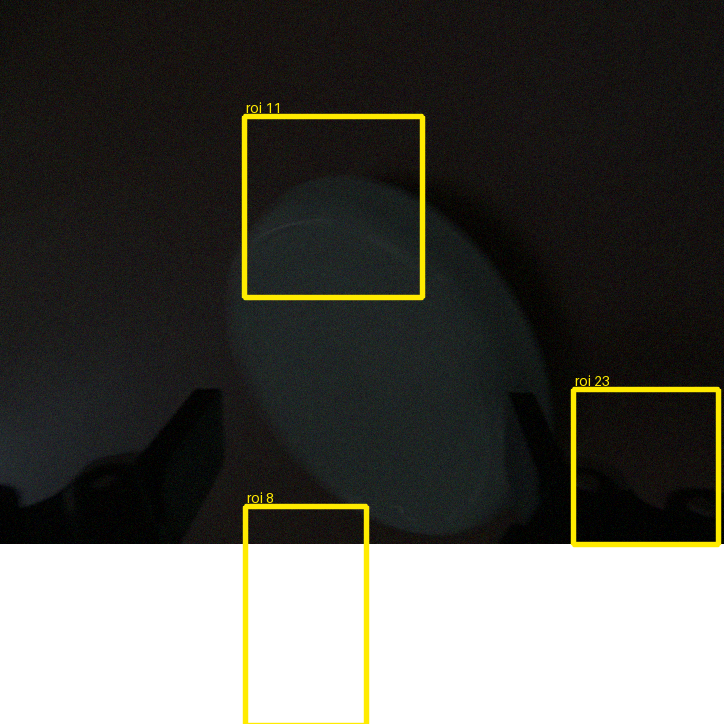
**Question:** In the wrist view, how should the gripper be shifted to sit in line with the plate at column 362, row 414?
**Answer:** The offset is 0.9 centimetres to the left and 5.7 centimetres down.

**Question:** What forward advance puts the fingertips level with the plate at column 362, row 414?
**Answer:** The plate at column 362, row 414 is 11.5 centimetres ahead.

